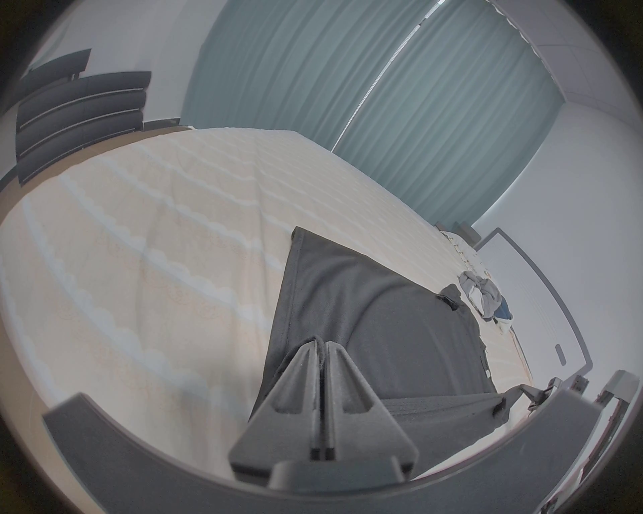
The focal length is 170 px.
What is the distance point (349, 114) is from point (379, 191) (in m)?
0.802

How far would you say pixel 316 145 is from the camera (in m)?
1.055

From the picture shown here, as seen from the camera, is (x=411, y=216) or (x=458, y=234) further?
(x=458, y=234)

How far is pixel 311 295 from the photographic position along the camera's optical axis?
203 mm

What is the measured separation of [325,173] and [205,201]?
49.8 centimetres

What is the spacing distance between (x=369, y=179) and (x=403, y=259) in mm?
860

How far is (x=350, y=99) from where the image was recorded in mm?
1090

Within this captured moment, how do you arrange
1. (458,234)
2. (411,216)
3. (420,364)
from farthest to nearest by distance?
(458,234), (411,216), (420,364)

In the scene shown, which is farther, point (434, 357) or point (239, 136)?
point (239, 136)

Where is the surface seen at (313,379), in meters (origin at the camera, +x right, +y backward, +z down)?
(-0.003, -0.060, 0.049)

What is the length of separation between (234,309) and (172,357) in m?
0.068

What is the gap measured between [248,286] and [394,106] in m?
1.664

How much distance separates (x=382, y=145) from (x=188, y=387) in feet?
5.627

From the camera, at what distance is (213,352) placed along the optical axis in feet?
0.372

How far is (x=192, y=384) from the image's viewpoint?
8.9cm

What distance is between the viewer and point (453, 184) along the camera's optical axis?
4.488ft

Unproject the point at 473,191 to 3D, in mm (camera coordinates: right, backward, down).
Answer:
(1556, -1355, -670)

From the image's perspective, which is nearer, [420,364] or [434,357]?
[420,364]

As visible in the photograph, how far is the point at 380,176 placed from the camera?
146.2 centimetres

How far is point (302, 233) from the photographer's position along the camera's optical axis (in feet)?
0.839

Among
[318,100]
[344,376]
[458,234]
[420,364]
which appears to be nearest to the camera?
[344,376]

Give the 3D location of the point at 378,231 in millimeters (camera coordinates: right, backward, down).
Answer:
(163, -477, -74)

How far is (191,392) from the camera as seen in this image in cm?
8.5
